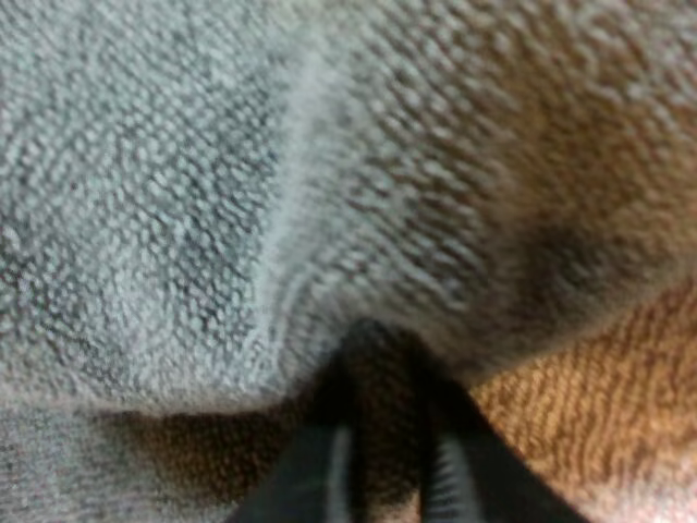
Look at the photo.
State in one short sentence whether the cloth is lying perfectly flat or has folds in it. The cloth has folds in it.
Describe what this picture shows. A blurry close-up shows grey and brownish-orange looped fabric, like towelling, with a dark gripper-like shape at the bottom centre.
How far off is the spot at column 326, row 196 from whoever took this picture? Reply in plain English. Roughly 4.1 in from the viewpoint.
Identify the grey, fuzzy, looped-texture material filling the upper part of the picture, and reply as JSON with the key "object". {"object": "terry cloth fabric, possibly a towel"}
